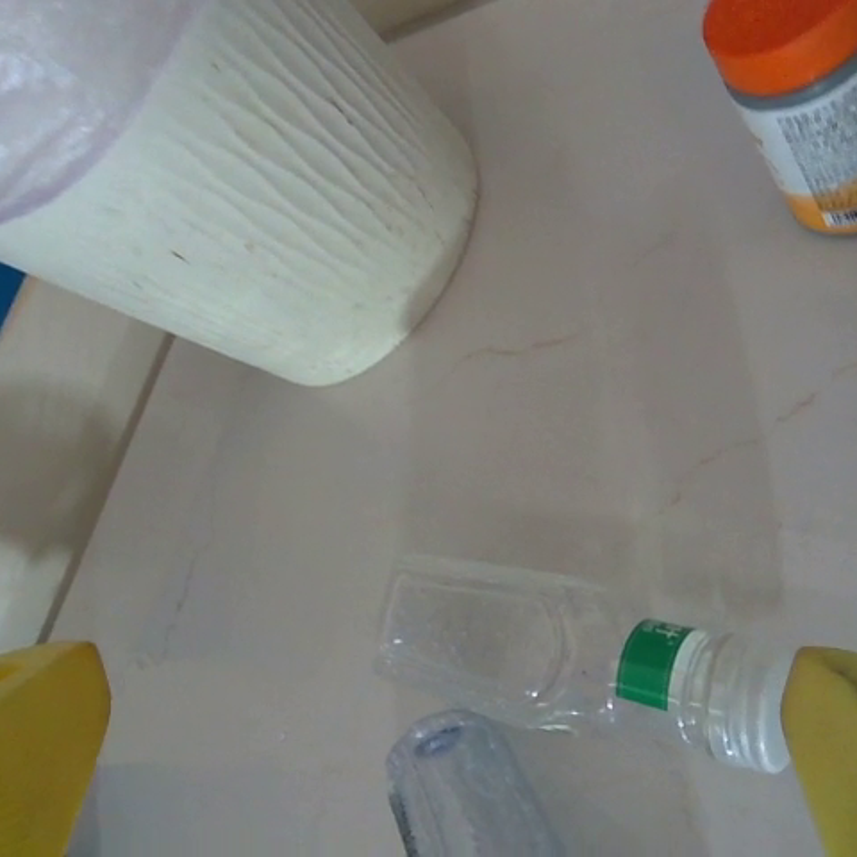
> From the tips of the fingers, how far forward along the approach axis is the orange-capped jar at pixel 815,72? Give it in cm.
17.9 centimeters
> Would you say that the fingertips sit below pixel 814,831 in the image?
no
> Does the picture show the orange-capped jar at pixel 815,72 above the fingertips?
yes
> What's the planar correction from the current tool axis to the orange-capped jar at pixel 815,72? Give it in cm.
11.7 centimeters right, then 7.4 centimeters up
